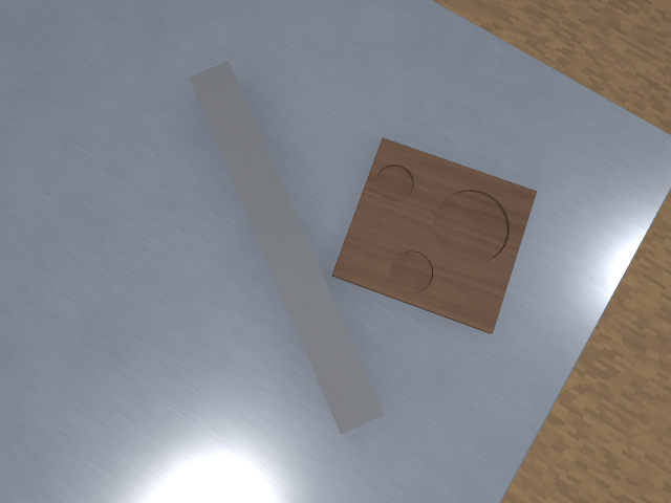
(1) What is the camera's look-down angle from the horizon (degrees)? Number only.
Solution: 82
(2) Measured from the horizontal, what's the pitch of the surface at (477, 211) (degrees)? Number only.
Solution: 0
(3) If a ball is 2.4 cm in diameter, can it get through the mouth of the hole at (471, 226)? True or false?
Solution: True.
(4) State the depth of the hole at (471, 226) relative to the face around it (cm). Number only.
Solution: 0.4
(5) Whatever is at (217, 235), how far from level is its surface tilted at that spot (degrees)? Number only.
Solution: 0
